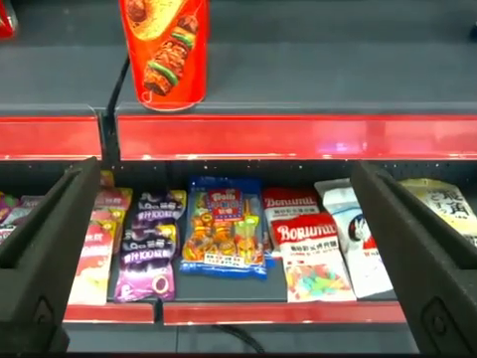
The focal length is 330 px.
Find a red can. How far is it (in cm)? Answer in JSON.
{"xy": [164, 50], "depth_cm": 24.8}
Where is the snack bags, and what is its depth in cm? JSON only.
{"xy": [224, 229], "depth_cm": 65.3}
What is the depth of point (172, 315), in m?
0.60
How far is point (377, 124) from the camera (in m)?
0.28
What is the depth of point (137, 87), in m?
0.28
